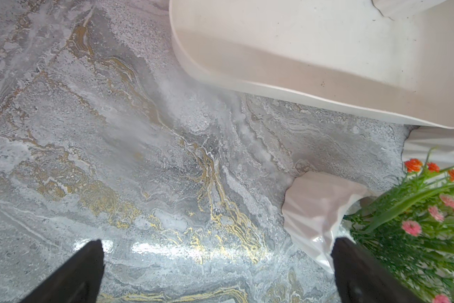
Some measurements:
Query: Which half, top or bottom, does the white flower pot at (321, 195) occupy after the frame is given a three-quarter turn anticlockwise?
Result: bottom
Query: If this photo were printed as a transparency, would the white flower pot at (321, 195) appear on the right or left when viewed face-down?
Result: left
